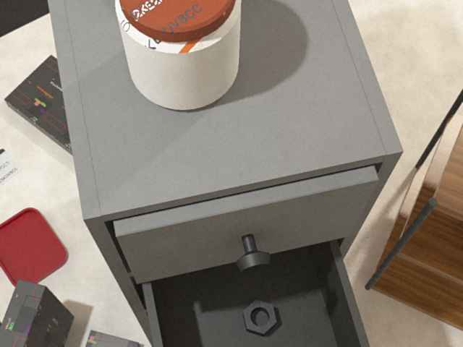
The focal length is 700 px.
Query: Estimate how far from the lens the tray seen at (x=30, y=247) is.
Options: 110.1 cm | 63.0 cm | 20.6 cm | 36.1 cm
Result: 110.1 cm
Query: Range to the nut seen at (x=259, y=307)?
Options: 45.8 cm | 119.9 cm | 194.0 cm | 74.1 cm
Result: 74.1 cm
Query: distance the nut seen at (x=259, y=307) and the tray seen at (x=30, y=247)
Options: 50.1 cm | 84.7 cm
Result: 50.1 cm
Query: Please tell me the depth of pixel (x=11, y=268) as seen from the camera.
Options: 108.7 cm | 64.0 cm | 184.6 cm | 313.5 cm
Result: 108.7 cm
